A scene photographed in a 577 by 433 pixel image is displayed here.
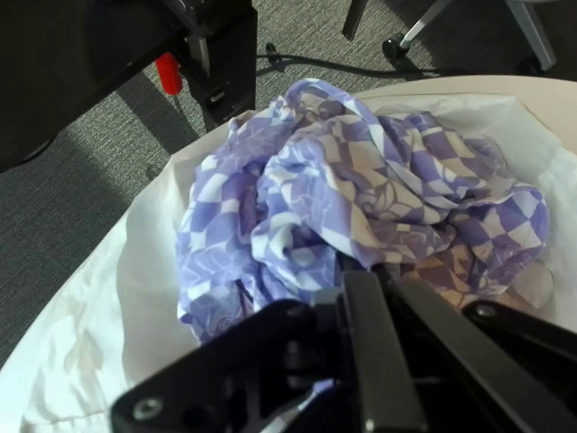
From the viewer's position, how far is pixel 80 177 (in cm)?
113.4

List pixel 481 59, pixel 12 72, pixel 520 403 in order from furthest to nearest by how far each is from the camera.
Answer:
pixel 481 59, pixel 12 72, pixel 520 403

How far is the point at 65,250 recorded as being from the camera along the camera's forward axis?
1093 mm

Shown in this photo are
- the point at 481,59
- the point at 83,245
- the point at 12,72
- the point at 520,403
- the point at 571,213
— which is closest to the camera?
the point at 520,403

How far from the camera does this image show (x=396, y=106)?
0.967 feet

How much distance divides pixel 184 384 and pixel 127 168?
1149mm

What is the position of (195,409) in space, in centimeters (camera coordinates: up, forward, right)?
(-3.7, 8.4, -1.8)

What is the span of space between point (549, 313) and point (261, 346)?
0.597ft

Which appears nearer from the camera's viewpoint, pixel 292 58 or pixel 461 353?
pixel 461 353

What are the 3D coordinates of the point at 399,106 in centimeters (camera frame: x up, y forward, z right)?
(7.3, 29.4, 7.3)

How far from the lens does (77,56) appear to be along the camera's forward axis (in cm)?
31.3

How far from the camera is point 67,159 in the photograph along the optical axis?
1.141 m

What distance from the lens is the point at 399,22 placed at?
4.261 ft

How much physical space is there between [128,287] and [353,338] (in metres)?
0.172

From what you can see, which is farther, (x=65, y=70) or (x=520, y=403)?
(x=65, y=70)

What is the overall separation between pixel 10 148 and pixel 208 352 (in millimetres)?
273

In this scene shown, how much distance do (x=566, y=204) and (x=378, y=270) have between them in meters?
0.139

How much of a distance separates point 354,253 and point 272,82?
1.140m

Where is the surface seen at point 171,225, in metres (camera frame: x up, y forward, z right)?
(-0.005, 0.252, -0.067)

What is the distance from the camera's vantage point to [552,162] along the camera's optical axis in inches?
9.48

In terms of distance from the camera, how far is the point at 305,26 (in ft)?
4.162

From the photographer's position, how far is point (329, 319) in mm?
124

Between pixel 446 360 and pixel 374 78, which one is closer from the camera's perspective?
pixel 446 360
